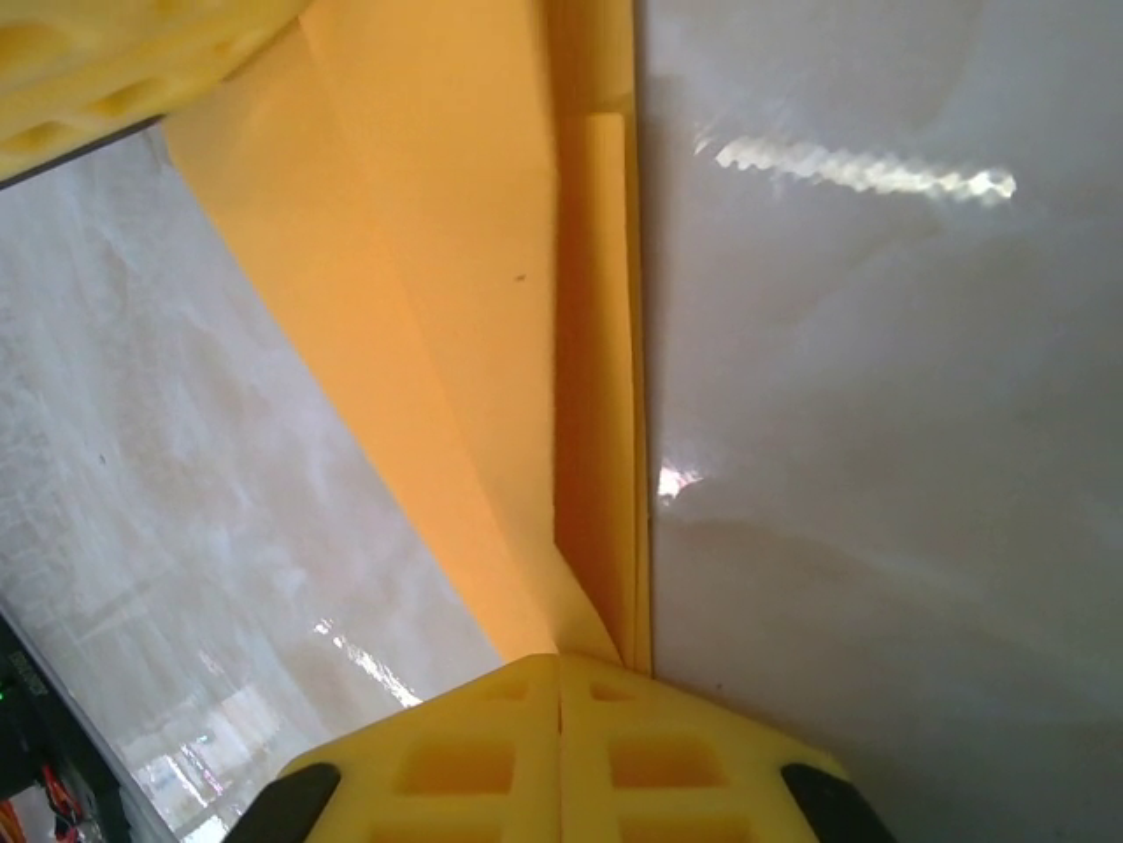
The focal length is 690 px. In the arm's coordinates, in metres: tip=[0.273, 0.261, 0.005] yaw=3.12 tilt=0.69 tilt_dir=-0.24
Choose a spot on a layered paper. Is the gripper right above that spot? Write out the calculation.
Layered paper: pixel (472, 264)
Where the gripper would land: (566, 689)
Error right in the image ≈ -0.010 m
Error up in the image ≈ 0.056 m
Image right, in the arm's axes = (cos(yaw), sin(yaw)) = (cos(3.12), sin(3.12)) = (-1.000, 0.022)
Image up, in the arm's axes = (-sin(yaw), cos(yaw)) = (-0.022, -1.000)
Move = error right · image right + error up · image up = -0.010 · (-1.000, 0.022) + 0.056 · (-0.022, -1.000) = (0.009, -0.056) m
Goal = tip + move = (0.273, 0.261) + (0.009, -0.056) = (0.282, 0.205) m
Length of the move = √(0.009² + (-0.056)²) = 0.057 m
Lined up (within 0.02 m)? 0.057 ≥ 0.02, so no
